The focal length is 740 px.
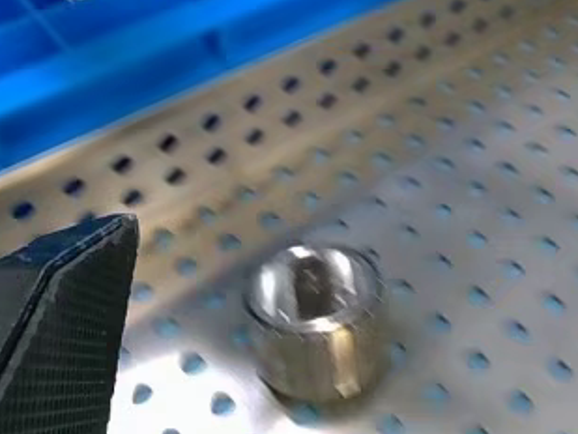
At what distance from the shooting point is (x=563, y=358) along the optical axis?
193 mm

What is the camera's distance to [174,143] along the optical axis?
22.0 centimetres

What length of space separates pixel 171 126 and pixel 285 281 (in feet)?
0.20

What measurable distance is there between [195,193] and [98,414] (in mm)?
154

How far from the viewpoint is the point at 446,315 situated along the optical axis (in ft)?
0.67

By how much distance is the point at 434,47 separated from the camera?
268 millimetres

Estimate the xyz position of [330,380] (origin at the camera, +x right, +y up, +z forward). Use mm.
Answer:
(10, -39, 178)

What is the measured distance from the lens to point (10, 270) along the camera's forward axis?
76mm

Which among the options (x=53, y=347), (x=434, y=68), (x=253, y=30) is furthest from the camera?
(x=434, y=68)

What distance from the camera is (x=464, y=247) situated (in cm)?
21.9

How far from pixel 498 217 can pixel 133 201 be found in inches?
4.39

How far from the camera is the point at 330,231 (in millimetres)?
226

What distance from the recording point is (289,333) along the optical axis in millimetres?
172

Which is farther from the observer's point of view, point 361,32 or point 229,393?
point 361,32

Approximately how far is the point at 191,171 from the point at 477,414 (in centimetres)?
11.0

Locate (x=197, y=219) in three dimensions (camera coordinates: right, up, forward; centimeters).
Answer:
(-2.8, -0.1, 23.1)

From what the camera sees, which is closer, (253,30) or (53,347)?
(53,347)

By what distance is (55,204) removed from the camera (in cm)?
20.5

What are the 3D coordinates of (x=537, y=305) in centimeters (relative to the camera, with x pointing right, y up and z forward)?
(6.9, -2.5, 20.4)

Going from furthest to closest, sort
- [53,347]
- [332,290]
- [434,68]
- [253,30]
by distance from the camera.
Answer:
[434,68] > [253,30] > [332,290] > [53,347]

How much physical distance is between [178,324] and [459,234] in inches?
3.41

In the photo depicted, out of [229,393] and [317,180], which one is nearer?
[229,393]
